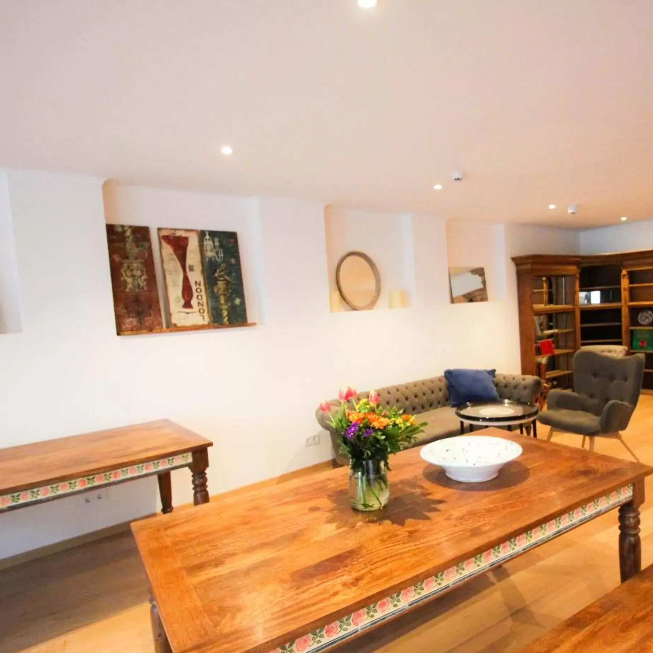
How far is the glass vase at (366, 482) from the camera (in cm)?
176.2
